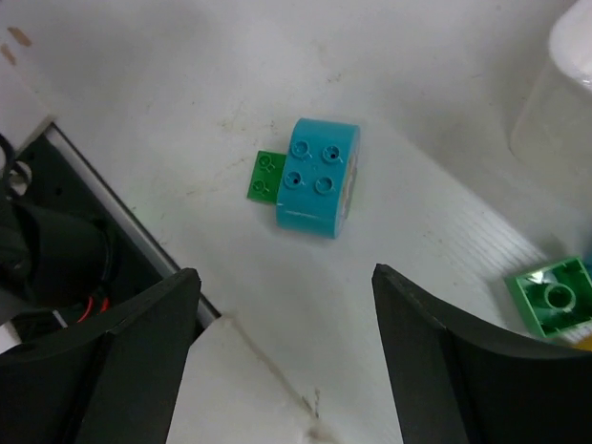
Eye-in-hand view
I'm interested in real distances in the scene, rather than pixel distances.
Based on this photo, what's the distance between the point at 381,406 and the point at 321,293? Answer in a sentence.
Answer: From the point at 381,406 to the point at 321,293 it is 0.070 meters.
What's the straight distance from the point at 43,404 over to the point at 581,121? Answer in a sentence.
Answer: Between the point at 43,404 and the point at 581,121, the distance is 0.185 meters.
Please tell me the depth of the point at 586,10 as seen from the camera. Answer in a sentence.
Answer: From the lens, the point at 586,10 is about 0.127 meters away.
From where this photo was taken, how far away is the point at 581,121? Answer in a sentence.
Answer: The point at 581,121 sits 0.143 meters from the camera.
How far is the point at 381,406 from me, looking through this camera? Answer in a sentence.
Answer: From the viewpoint of this photo, the point at 381,406 is 0.207 meters away.
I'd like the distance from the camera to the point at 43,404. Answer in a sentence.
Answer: From the viewpoint of this photo, the point at 43,404 is 0.060 meters away.
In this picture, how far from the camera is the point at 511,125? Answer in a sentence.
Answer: Relative to the camera, the point at 511,125 sits at a depth of 0.213 meters.
